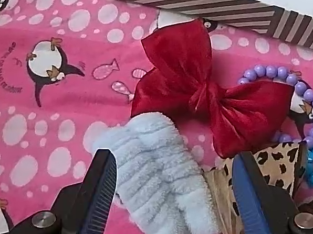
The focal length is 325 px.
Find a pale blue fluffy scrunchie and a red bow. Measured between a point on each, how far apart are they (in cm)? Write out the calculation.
Pale blue fluffy scrunchie: pixel (161, 192), depth ≈ 16.2 cm
Red bow: pixel (208, 92), depth ≈ 20.9 cm
Difference across the image ≈ 5.8 cm
Depth difference = 20.9 - 16.2 = 4.7 cm
Distance = √(difference across the image² + depth difference²) = √(5.8² + 4.7²) = 7.5 cm
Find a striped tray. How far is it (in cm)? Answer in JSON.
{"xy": [213, 3], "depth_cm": 24.4}
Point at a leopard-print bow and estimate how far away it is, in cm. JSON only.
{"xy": [277, 166], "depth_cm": 17.3}
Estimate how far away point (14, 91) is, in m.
0.228
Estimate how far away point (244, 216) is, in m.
0.097
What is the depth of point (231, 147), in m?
0.193
